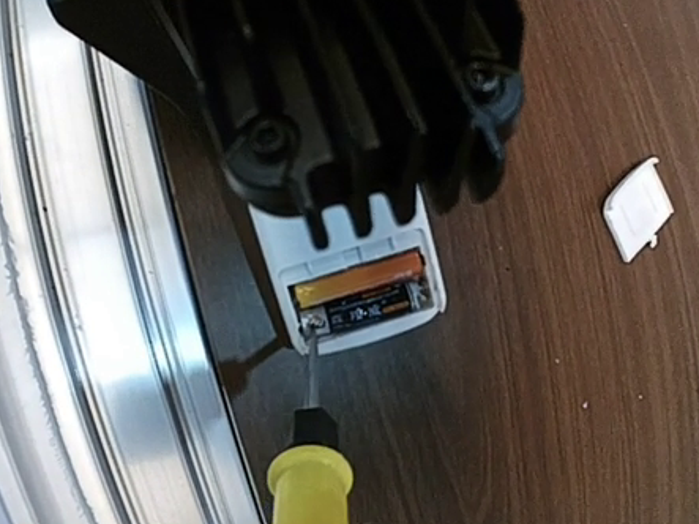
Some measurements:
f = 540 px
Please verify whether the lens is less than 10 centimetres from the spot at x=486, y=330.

No.

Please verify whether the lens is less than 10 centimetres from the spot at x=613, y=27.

No.

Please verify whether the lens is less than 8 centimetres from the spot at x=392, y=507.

No.

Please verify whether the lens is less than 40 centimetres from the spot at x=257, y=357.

Yes.

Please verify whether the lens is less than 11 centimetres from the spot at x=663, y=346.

No.

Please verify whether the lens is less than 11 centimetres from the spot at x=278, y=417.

No.

